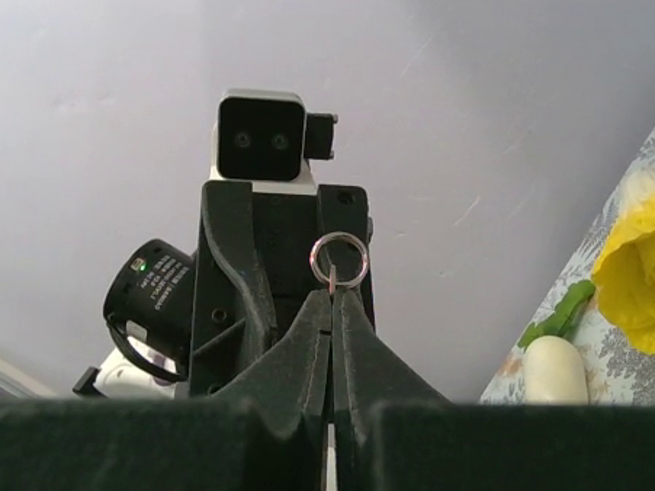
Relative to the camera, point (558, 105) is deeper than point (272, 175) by 51.3 cm.
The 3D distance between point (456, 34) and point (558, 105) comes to 17.7 cm.
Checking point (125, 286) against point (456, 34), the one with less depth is point (125, 286).
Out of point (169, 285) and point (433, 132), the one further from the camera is point (433, 132).
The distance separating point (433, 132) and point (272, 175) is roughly 56.3 cm.
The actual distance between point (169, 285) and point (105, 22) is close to 64.2 cm.
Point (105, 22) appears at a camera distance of 80.7 cm.
